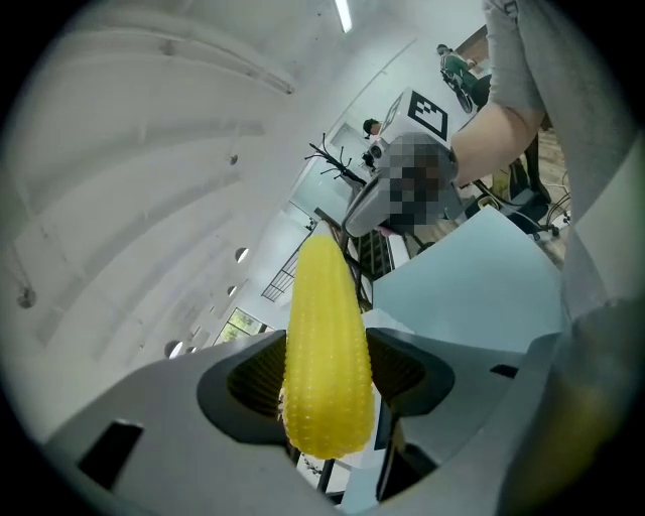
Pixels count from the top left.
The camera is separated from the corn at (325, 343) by 7.5 cm.
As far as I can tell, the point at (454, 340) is 37.6 cm from the camera.
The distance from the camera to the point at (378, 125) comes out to 142.3 cm.
